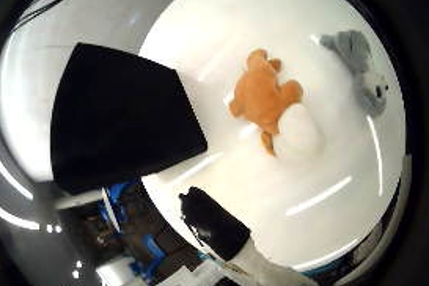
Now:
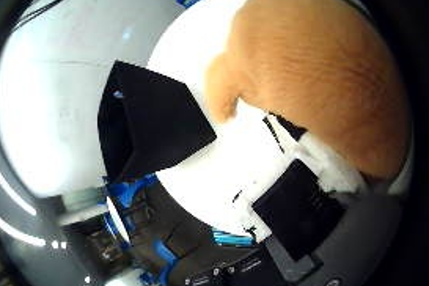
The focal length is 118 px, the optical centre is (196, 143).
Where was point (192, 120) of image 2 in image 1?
[171, 123]
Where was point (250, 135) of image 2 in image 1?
[256, 154]
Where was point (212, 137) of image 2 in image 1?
[201, 147]
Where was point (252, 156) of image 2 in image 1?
[253, 183]
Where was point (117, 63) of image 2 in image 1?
[79, 46]
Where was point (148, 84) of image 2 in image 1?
[110, 69]
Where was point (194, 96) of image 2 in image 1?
[184, 88]
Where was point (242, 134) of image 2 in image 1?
[245, 150]
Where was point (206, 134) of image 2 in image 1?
[191, 145]
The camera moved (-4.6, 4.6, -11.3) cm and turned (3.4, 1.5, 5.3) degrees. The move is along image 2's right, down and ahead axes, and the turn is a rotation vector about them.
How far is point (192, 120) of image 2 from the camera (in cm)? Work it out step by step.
Same point in image 1: (171, 123)
Lens distortion: small
Corrected for the turn = (171, 123) rotated by (-3.4, -1.5, -5.3) degrees = (167, 133)
Shift in x = 167 - 192 = -25 px
Pixels from centre = 167 - 196 = -29 px
Depth = (focal length * move right - pixels from centre * move ahead) / shift = (118 * (-4.6) - (-29) * (-11.3)) / (-25) = (-542.8 - 327.7) / (-25) = -870.5 / (-25) = 34.8 cm
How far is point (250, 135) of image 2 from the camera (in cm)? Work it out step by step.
Same point in image 1: (256, 154)
Lens distortion: small
Corrected for the turn = (256, 154) rotated by (-3.4, -1.5, -5.3) degrees = (254, 155)
Shift in y = 155 - 135 = 20 px
Pixels from centre = 155 - 143 = 12 px
Depth = (focal length * move down - pixels from centre * move ahead) / shift = (118 * 4.6 - 12 * (-11.3)) / 20 = (542.8 - (-135.6)) / 20 = 678.4 / 20 = 33.9 cm
